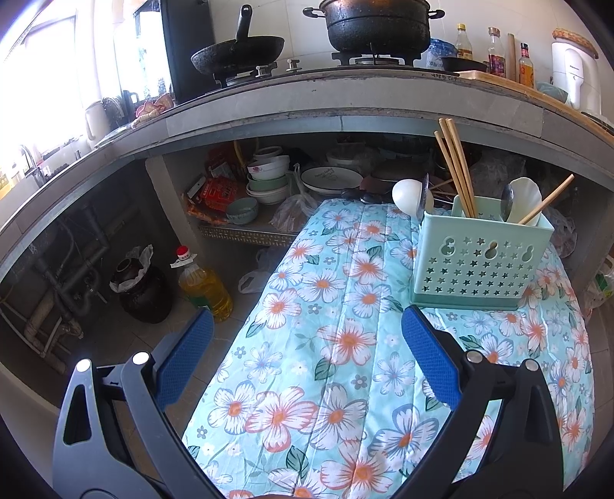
how far away is the point at (x=262, y=256) from the camera in this shot
Round it. 1.12 metres
Work out which of the pale green utensil caddy near (x=481, y=263) and the grey counter near (x=307, y=111) is closer to the camera. The pale green utensil caddy
Is the dark jar near (x=142, y=292) nearer to the point the photo was taken from than the floral cloth near (x=326, y=346)? (yes/no) No
Compute the depth of the wok near (x=238, y=54) in camera coordinates. Round it. 0.46 metres
The point at (x=463, y=109) or the oil bottle near (x=205, y=288): which one is farther away from the camera? The oil bottle near (x=205, y=288)
I'd like the distance from the camera to the point at (x=330, y=304). Round it. 0.31 metres
Work out how far the point at (x=363, y=222) is from the camera's viewpoint. Round it. 0.45 metres
